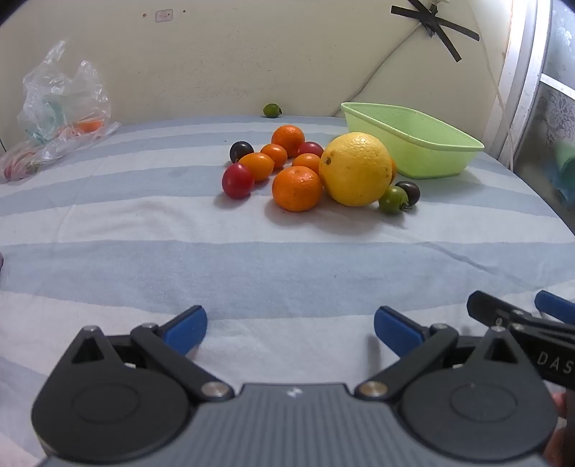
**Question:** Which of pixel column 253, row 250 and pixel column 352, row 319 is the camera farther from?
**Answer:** pixel column 253, row 250

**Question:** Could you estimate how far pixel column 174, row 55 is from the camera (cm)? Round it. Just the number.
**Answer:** 35

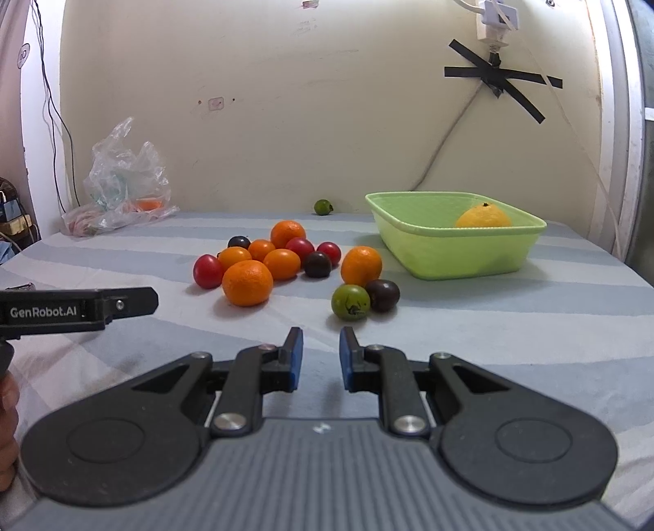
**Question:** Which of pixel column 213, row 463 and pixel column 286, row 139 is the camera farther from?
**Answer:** pixel column 286, row 139

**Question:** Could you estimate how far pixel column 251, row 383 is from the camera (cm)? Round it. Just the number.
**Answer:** 7

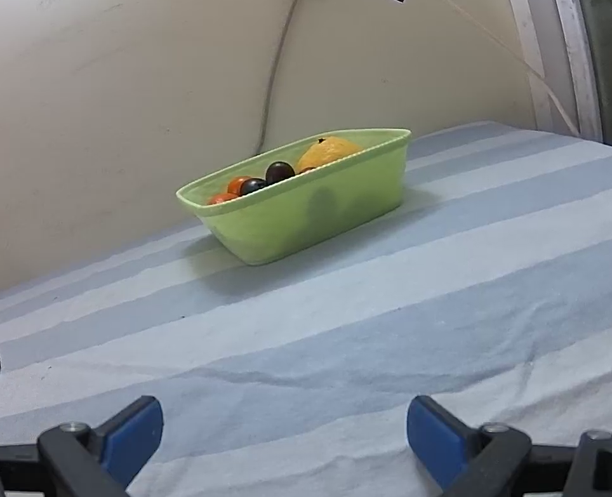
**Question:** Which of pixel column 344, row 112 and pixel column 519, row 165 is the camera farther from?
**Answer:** pixel column 344, row 112

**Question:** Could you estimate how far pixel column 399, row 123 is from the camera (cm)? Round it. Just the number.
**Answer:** 58

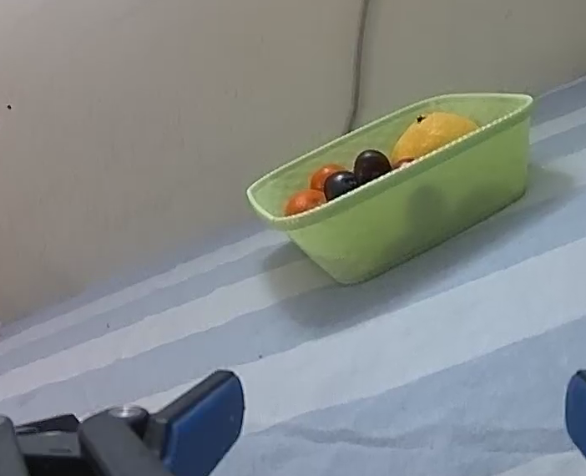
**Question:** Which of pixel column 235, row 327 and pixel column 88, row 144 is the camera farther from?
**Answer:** pixel column 88, row 144

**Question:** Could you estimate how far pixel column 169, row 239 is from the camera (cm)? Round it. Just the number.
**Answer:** 65

